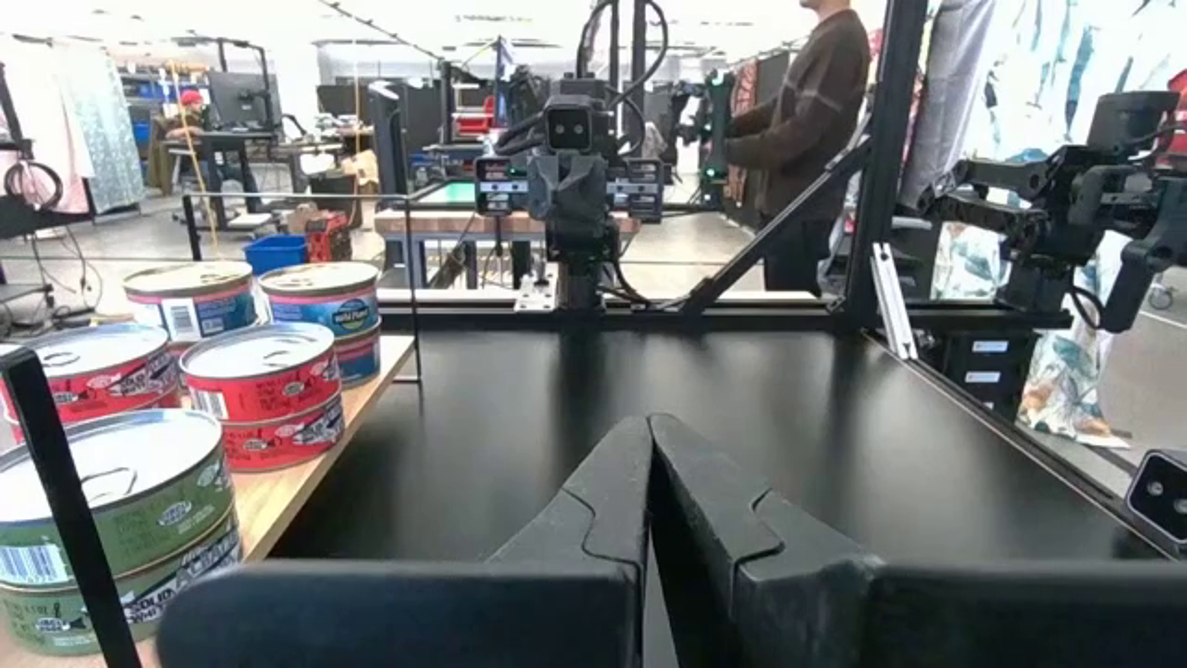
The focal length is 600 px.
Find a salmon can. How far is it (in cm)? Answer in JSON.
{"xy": [262, 370], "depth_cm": 34.3}
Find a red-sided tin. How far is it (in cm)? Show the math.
Pixel: (273, 444)
Edge pixels: (281, 418), (293, 463)
Span in pixels = sqrt((293 - 281)^2 + (463 - 418)^2) = 47 px
True span: about 2.9 cm
Depth = focal length * true span / span in pixels = 600 * 2.9 / 47 = 37.0 cm
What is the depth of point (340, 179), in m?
3.983
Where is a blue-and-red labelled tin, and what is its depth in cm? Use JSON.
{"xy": [191, 297], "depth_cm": 43.2}
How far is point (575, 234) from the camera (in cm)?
72.2
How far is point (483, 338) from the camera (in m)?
0.703
